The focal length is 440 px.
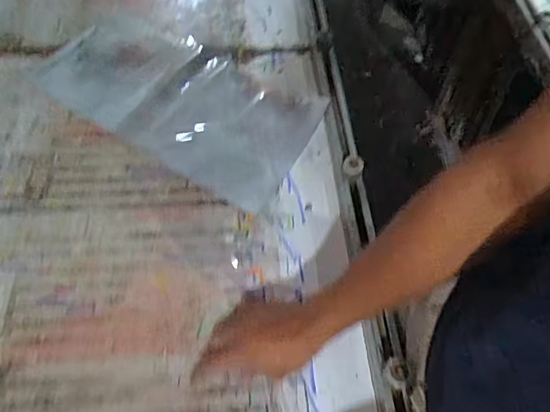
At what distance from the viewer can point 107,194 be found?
655mm

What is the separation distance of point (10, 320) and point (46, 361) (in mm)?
73

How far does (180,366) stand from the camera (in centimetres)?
54.1

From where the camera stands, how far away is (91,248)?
61.0 cm

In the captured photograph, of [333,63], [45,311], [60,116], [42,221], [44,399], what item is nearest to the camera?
[44,399]

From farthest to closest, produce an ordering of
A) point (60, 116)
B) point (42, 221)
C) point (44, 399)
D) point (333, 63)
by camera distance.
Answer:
1. point (333, 63)
2. point (60, 116)
3. point (42, 221)
4. point (44, 399)

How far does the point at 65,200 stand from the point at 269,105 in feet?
1.191

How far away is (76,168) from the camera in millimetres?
676

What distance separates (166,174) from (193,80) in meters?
0.193

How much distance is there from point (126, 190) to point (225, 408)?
1.124ft

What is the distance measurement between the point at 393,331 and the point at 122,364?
32.9 cm

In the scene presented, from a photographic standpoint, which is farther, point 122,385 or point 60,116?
point 60,116

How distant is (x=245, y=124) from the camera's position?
73.9cm

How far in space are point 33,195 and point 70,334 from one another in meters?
0.225

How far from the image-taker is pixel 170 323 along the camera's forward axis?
563mm

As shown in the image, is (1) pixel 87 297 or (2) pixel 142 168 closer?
(1) pixel 87 297

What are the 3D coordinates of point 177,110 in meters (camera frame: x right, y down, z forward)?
(-0.164, -0.161, 0.737)

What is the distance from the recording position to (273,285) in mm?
598

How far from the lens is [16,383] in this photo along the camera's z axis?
51.3 centimetres

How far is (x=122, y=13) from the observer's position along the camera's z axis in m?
0.825

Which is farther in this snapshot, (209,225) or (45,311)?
(209,225)

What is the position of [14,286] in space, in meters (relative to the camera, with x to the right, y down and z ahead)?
(-0.343, 0.107, 0.577)

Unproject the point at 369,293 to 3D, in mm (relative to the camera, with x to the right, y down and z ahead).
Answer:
(92, 85, 424)
